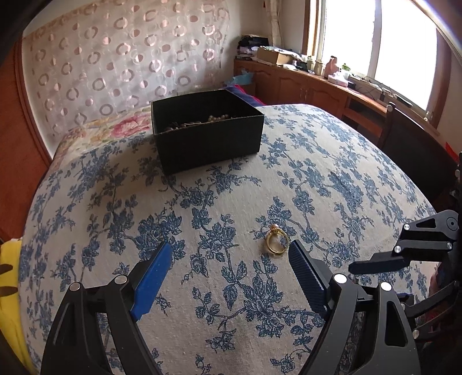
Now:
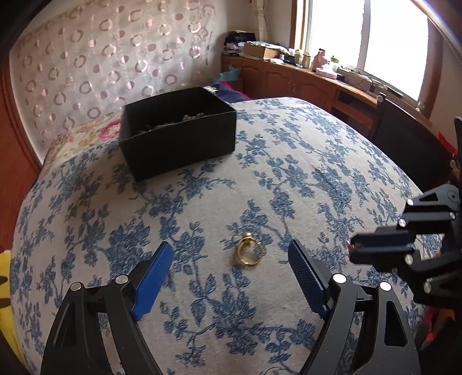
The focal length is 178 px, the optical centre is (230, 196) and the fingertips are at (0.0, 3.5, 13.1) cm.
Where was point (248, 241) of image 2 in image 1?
[276, 232]
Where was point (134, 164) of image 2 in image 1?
[164, 159]
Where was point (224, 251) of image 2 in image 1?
[254, 241]
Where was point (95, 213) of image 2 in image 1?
[122, 202]
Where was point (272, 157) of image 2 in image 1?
[293, 160]
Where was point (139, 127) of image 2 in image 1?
[166, 123]
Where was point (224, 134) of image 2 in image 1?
[251, 136]
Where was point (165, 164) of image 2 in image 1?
[195, 160]
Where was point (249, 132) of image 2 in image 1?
[270, 136]
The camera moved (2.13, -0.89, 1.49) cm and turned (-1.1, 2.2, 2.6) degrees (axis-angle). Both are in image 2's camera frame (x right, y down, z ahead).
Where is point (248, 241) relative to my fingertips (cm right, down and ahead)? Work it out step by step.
In image 1: (276, 232)
Lens distortion: small
Without the rotation = (276, 232) rotated by (1.1, -2.2, -2.6) degrees = (270, 226)
Disparity in x = 270 - 248 = 22 px
Pixels from centre = 270 - 230 = 40 px
Depth = (focal length · move right - pixels from centre · move ahead) / disparity = (178 · 2.13 - 40 · 1.49) / 22 = (379.14 - 59.6) / 22 = 319.54 / 22 = 14.5 cm
Right of the camera = (x - centre x) · depth / focal length = (248 - 230) · 14.5 / 178 = 1.5 cm
Down from the camera = (y - centre y) · depth / focal length = (241 - 196) · 14.5 / 178 = 3.7 cm
From the fingertips = (right, down, depth) - fingertips = (1.5, 3.7, 14.5) - (0.0, 3.5, 13.1) = (1.5, 0.2, 1.4) cm
Between the fingers? maybe
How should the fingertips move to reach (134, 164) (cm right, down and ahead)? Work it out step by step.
In image 1: (164, 159)
Lens distortion: too large to triangulate
Depth ≈ 16.3 cm
Right of the camera ≈ -10.0 cm
Down from the camera ≈ -3.3 cm
From the fingertips = (right, down, depth) - fingertips = (-10.0, -3.3, 16.3) - (0.0, 3.5, 13.1) = (-10.0, -6.8, 3.2) cm
Between the fingers? no
